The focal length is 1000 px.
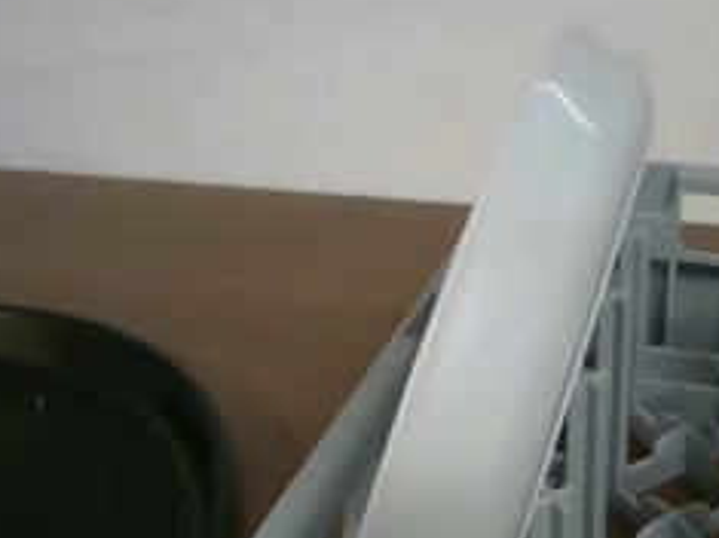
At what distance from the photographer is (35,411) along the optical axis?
47.1 centimetres

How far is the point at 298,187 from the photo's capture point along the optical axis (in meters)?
0.699

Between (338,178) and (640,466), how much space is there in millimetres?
368

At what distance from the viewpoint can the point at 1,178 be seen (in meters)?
0.756

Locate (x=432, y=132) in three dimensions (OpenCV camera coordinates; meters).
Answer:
(0.049, -0.087, 0.648)

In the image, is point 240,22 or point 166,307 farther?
point 240,22

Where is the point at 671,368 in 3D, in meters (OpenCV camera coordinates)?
(0.139, 0.044, 0.428)

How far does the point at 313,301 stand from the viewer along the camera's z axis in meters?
0.554

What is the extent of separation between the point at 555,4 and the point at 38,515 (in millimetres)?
391

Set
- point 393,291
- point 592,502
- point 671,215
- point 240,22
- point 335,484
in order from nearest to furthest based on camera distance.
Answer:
point 335,484 < point 592,502 < point 671,215 < point 393,291 < point 240,22

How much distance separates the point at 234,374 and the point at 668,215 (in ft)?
0.716

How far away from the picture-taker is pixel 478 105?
24.76 inches

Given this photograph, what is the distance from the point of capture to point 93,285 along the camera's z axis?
59.1 cm

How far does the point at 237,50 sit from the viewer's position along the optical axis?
67.1cm

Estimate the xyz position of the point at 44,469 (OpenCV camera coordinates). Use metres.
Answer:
(-0.125, 0.082, 0.431)

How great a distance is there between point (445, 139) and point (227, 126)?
15.0 cm

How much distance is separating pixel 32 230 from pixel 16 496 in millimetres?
287

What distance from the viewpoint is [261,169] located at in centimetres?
70.2

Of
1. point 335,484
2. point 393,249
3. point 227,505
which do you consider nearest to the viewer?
point 335,484

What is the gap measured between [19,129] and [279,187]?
192 mm

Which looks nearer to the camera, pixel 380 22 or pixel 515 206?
pixel 515 206

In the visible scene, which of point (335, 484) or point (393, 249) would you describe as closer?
point (335, 484)

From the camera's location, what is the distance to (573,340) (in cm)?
14.0
